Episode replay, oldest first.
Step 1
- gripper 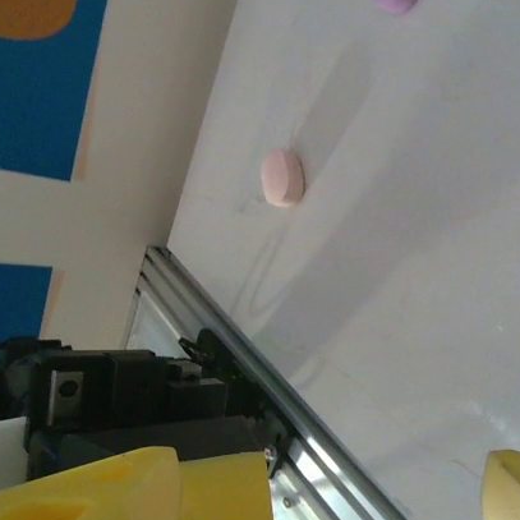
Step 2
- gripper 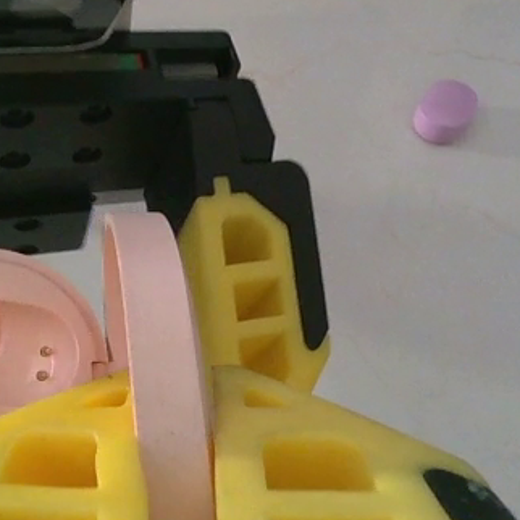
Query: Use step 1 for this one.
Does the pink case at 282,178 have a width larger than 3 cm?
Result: yep
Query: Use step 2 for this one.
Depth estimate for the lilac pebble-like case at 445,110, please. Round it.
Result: roughly 50 cm
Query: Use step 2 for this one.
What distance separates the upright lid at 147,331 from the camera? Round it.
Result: roughly 8 cm
